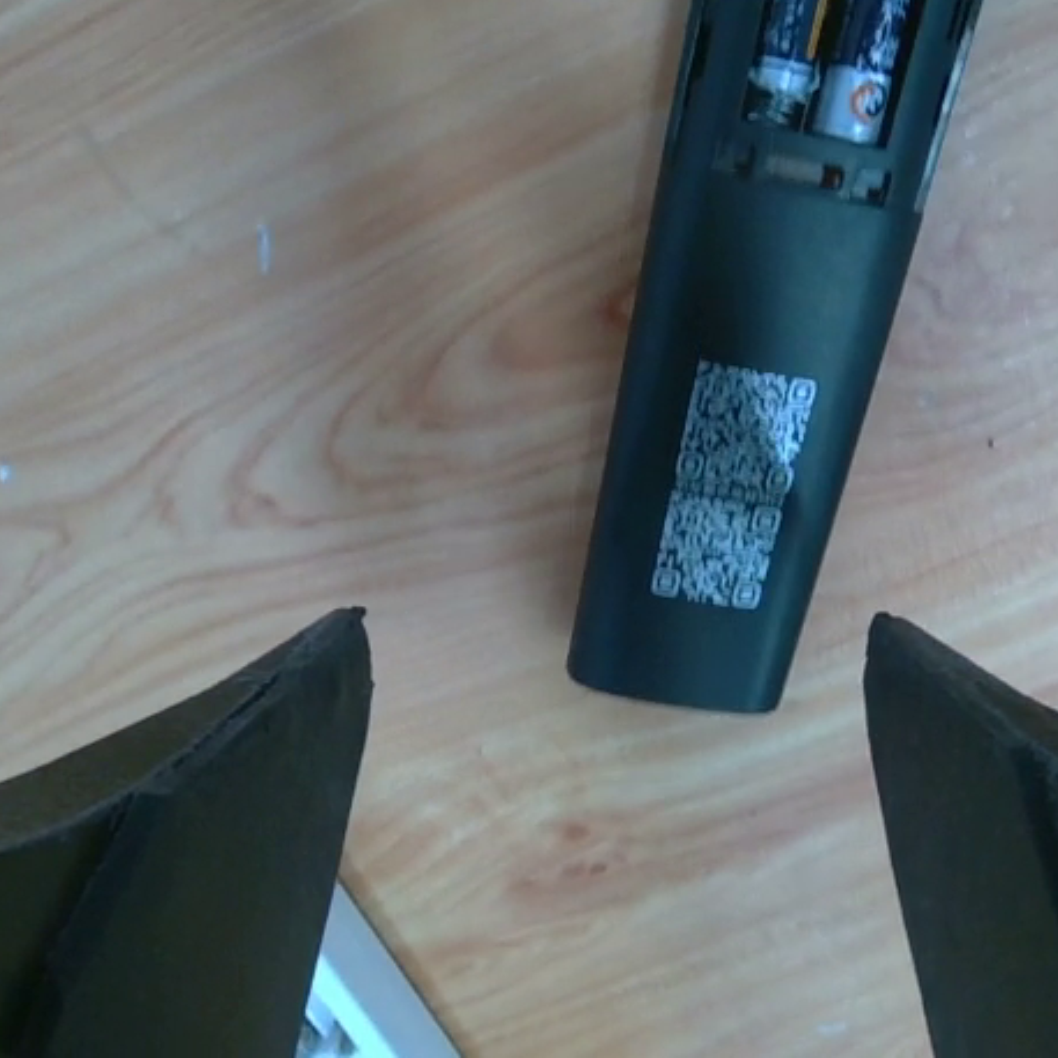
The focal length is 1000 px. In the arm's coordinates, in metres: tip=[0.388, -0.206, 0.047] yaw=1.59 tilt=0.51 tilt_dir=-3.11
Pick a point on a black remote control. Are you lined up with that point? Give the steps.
Black remote control: at (737, 434)
Where the gripper would land: (618, 574)
Offset right in the picture ≈ 0.017 m
Offset up in the picture ≈ 0.025 m
Picture right, in the arm's axes = (cos(yaw), sin(yaw)) = (cos(1.59), sin(1.59)) = (-0.019, 1.000)
Picture up, in the arm's axes = (-sin(yaw), cos(yaw)) = (-1.000, -0.019)
Move = offset right * picture right + offset up * picture up = 0.017 * (-0.019, 1.000) + 0.025 * (-1.000, -0.019) = (-0.025, 0.017) m
New position = tip + move = (0.388, -0.206) + (-0.025, 0.017) = (0.363, -0.189) m
Length of the move = sqrt((-0.025)^2 + 0.017^2) = 0.030 m
Lined up (within 0.02 m)? 0.030 >= 0.02, so no
